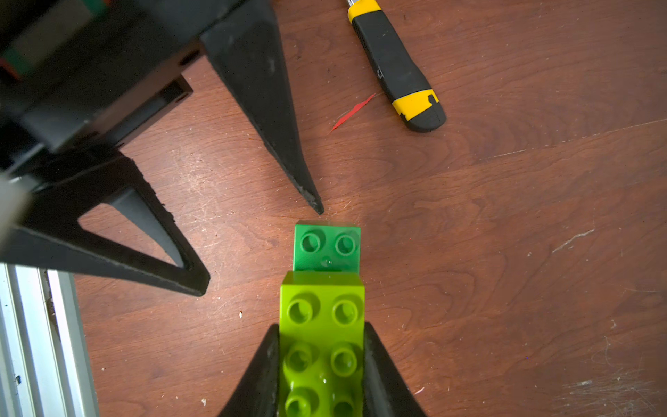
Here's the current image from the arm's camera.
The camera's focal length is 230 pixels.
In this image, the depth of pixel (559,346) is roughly 253 millimeters.
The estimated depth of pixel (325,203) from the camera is 242 millimeters.
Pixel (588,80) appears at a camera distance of 251 millimeters.
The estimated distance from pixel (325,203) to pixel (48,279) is 292 millimeters.
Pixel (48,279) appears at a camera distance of 239 millimeters.
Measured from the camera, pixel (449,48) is 244 millimeters away.
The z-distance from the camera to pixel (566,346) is 254 millimeters.
